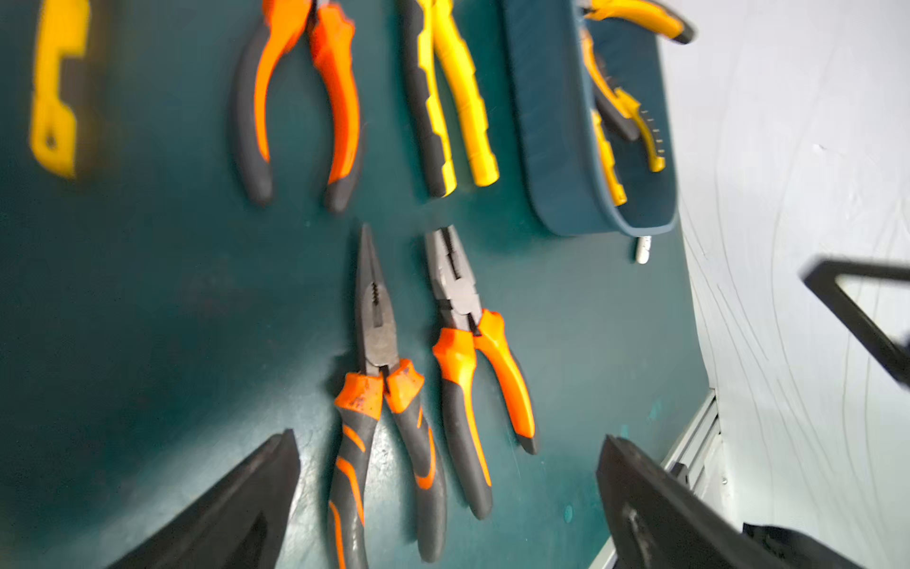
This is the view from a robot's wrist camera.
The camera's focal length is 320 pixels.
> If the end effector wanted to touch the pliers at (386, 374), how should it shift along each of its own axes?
left: 31mm, then down: 25mm, then forward: 59mm
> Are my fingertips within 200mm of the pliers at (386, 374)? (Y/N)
Y
